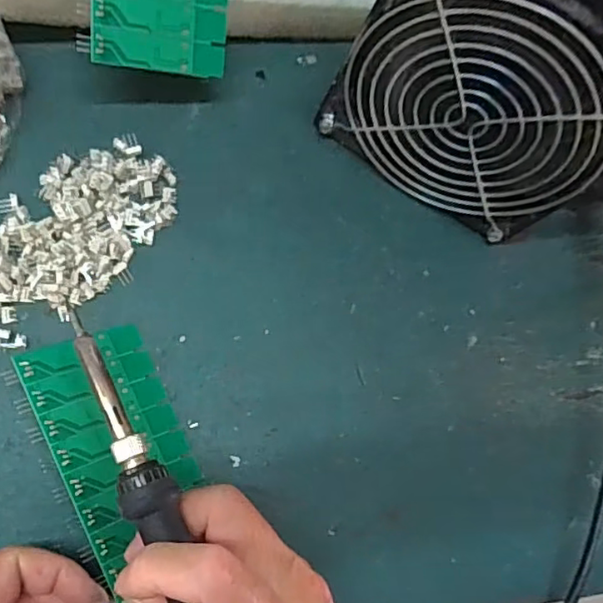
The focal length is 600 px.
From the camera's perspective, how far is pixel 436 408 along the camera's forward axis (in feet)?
1.046

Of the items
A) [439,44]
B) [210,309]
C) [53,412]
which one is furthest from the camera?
[210,309]

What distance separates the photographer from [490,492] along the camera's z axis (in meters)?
0.317

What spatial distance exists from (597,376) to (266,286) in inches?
7.23

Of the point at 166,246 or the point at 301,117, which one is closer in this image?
the point at 166,246

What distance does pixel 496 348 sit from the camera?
1.114 ft

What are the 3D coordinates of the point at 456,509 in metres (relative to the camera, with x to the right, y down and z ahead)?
(0.077, 0.108, 0.308)

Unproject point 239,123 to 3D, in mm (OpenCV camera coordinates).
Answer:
(-36, -89, 333)

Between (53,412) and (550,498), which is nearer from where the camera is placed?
(53,412)

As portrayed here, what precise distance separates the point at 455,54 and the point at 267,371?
150mm

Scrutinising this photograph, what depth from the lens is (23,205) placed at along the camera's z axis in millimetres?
281

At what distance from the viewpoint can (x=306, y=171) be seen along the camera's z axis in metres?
0.334

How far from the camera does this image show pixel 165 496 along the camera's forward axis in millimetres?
201

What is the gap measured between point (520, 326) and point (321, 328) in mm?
109

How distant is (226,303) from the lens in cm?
30.1

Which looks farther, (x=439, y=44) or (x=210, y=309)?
(x=210, y=309)

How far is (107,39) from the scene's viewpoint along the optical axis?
28.0cm

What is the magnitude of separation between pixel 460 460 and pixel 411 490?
3.1 cm

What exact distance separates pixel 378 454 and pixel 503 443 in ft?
0.226

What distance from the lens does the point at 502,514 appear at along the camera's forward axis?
1.030 ft

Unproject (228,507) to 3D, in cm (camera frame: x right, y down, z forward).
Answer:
(-2.7, 7.7, 21.0)

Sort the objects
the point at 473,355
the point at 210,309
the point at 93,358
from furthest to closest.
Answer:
the point at 473,355 > the point at 210,309 > the point at 93,358

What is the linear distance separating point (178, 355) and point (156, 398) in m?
0.025
